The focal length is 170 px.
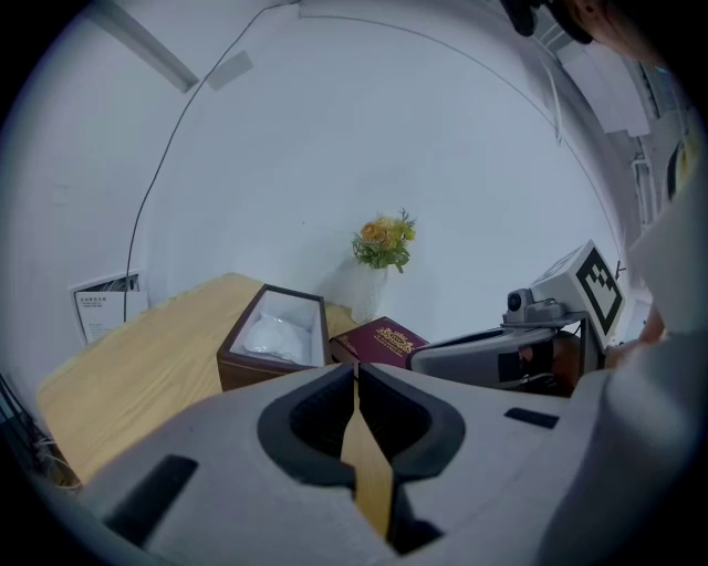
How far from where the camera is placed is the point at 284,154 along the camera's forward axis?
1.424 feet

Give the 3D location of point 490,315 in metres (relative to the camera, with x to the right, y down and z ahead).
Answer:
(0.551, 0.137, 0.563)

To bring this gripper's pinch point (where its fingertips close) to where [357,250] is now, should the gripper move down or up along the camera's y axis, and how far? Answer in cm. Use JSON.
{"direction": "up", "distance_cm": 13.3}

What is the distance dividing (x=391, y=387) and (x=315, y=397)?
0.117 ft

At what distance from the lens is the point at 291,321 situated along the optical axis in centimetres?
32.9

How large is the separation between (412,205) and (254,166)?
52.3 cm

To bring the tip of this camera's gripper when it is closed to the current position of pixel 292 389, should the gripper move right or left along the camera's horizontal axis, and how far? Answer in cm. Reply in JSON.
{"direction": "left", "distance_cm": 3.7}

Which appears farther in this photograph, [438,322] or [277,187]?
[438,322]

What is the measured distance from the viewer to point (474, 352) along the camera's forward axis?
0.293 ft

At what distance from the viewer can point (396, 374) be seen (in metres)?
0.09

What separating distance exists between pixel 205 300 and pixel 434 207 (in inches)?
27.16

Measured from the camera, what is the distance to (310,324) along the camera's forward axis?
0.34m

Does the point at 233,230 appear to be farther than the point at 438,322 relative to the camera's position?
No

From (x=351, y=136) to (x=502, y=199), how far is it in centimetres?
57.5

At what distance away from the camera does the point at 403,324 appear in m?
0.56

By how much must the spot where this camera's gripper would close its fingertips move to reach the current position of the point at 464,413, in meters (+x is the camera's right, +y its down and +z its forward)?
(0.030, -0.008, -0.067)

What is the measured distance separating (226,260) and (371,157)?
0.58 meters

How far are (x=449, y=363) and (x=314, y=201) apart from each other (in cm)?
52.1

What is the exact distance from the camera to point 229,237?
475 mm

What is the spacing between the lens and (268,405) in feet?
0.17

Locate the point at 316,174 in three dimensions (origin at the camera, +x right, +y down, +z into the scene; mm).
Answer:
(-117, -334, 456)

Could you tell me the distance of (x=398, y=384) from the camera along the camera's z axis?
7.4 centimetres

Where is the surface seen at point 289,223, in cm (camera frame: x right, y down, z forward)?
(-20.6, -18.3, 48.8)

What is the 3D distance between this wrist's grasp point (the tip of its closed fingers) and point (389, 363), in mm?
208
